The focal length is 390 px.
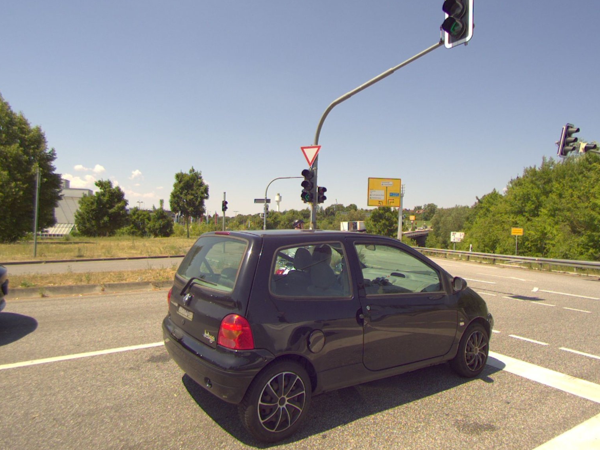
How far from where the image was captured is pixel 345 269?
4.88m

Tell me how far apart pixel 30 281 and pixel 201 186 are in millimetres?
38457

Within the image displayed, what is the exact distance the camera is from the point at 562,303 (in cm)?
887

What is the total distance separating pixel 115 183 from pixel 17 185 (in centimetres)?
1972

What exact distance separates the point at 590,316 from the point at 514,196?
129ft

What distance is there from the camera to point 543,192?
40.9 m

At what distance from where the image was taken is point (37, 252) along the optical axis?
46.0ft

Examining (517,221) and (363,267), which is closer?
(363,267)

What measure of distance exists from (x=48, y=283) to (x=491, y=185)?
234ft

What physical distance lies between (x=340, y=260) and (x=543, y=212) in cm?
4213

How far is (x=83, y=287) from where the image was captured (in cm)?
740

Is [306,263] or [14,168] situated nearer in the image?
[306,263]

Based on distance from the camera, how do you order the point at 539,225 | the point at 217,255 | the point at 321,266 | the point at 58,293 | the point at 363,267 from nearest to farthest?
the point at 217,255 < the point at 321,266 < the point at 363,267 < the point at 58,293 < the point at 539,225

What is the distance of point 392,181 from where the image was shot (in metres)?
49.9

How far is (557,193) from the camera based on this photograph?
37.2 metres

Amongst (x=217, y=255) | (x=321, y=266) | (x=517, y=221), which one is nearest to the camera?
(x=217, y=255)

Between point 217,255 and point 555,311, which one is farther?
point 555,311

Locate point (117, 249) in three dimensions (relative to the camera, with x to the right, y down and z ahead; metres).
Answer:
(-8.14, 1.06, 17.21)

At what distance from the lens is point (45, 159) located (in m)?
24.7

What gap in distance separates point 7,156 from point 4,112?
2579mm

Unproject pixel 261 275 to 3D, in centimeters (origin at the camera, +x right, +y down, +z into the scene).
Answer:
(-40, 50, 403)

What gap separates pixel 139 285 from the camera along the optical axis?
8.01 meters

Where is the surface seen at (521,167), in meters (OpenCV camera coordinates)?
(25.27, -6.37, 45.08)
